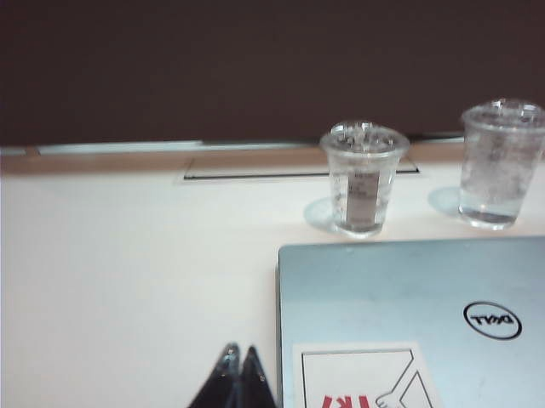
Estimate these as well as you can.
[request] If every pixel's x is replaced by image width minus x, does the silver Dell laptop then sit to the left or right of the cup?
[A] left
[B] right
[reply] [A]
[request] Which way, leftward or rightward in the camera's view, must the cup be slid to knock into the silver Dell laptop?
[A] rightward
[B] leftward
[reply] [A]
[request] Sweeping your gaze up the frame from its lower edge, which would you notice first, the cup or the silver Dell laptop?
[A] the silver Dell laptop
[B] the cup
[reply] [A]
